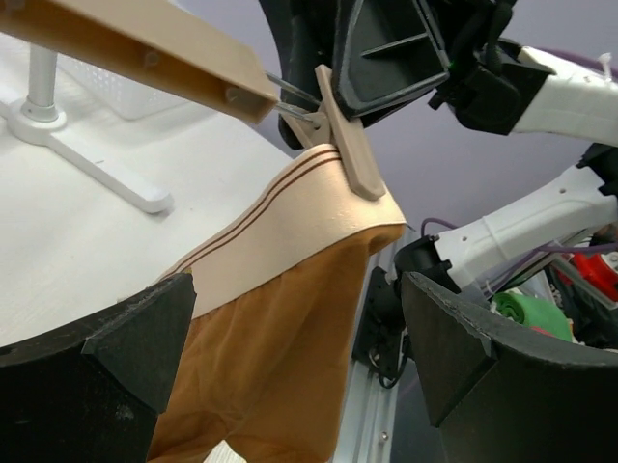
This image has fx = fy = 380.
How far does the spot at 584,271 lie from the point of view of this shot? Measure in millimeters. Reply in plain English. About 1296 millimetres from the camera.
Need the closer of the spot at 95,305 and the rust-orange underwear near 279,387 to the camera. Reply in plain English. It's the rust-orange underwear near 279,387.
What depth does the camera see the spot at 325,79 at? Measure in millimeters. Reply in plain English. The camera is 146 millimetres from the spot at 325,79.
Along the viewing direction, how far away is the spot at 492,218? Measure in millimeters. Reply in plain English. Estimated at 463 millimetres.
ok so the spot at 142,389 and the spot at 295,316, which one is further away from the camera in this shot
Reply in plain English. The spot at 295,316, I'd say.
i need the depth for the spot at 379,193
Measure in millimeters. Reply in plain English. Roughly 139 millimetres.
